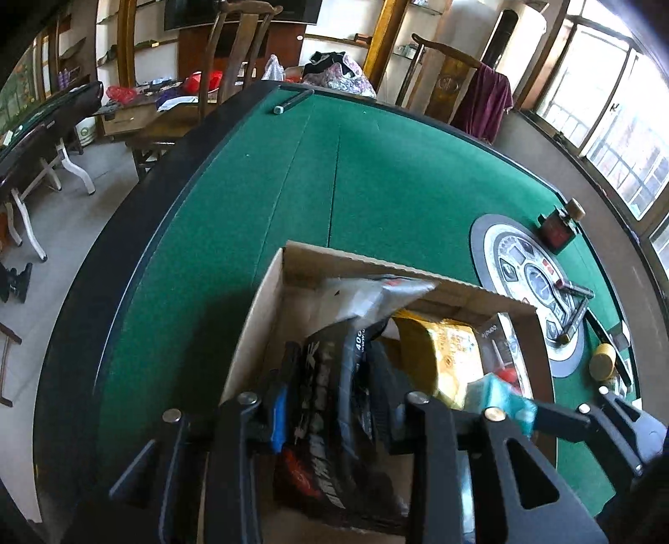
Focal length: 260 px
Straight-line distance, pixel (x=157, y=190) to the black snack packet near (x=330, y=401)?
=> Estimated: 0.227 m.
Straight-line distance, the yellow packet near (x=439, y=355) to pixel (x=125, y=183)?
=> Estimated: 1.812 m.
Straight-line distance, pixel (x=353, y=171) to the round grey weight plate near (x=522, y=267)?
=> Estimated: 0.229 m.
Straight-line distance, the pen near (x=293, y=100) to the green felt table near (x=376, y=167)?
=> Estimated: 0.217 m.
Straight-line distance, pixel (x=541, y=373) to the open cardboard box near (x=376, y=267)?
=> Estimated: 0.151 m.
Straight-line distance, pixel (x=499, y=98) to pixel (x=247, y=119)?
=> Estimated: 1.138 m.
